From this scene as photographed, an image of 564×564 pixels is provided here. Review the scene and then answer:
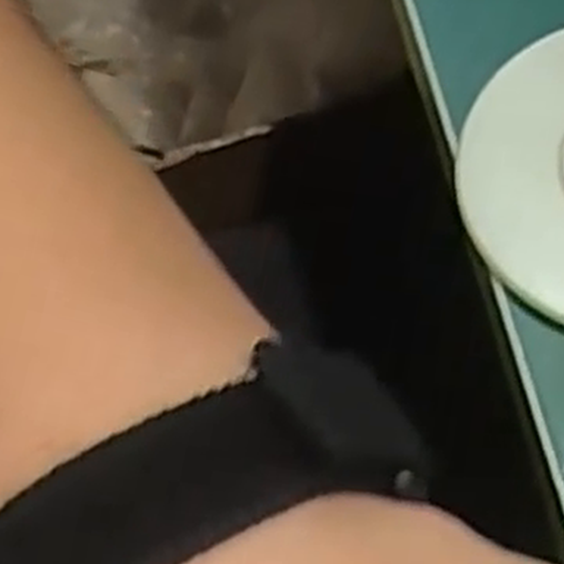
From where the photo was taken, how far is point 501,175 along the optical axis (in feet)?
0.84

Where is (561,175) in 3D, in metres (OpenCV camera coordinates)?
(0.061, -0.024, 0.252)

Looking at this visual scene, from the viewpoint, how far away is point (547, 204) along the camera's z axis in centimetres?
25.1

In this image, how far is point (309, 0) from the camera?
34.40 inches

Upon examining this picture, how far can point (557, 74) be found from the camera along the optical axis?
0.878 ft

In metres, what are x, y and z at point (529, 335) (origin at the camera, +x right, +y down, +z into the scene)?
(0.052, 0.011, 0.240)

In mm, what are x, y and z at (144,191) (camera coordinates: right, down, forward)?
(-25, -17, 226)

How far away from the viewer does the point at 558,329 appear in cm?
23.9

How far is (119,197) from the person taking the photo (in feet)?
0.74

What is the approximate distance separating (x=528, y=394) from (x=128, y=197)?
88 mm

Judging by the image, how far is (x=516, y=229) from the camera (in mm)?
250

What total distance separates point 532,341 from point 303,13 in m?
0.68

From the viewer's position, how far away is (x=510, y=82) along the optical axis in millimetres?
268

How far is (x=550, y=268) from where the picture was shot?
0.24 m
